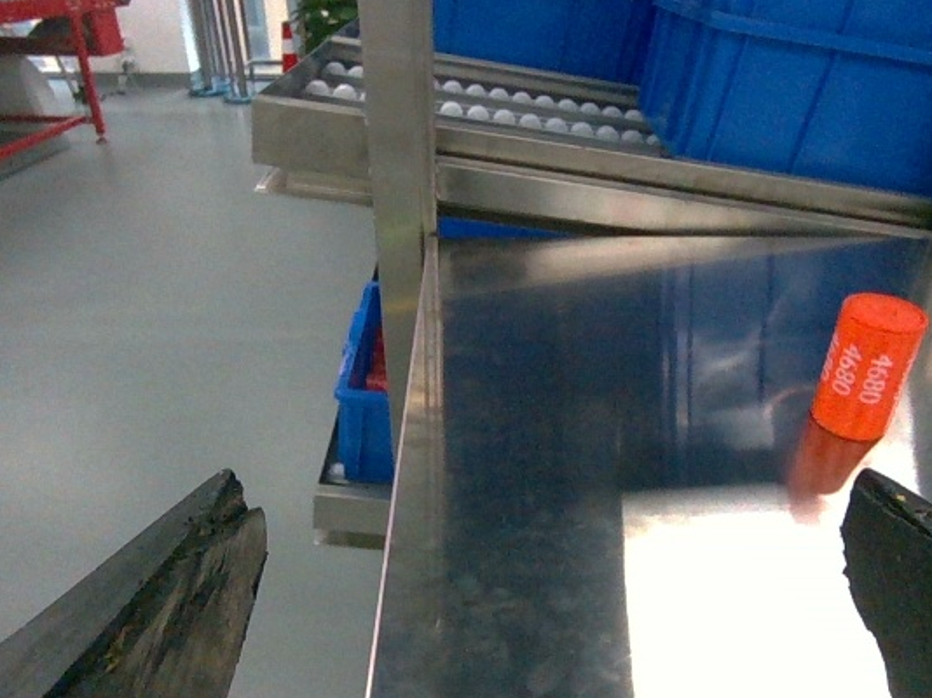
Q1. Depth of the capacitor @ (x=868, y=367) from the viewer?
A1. 0.421 meters

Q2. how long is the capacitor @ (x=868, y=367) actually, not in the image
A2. 0.094 meters

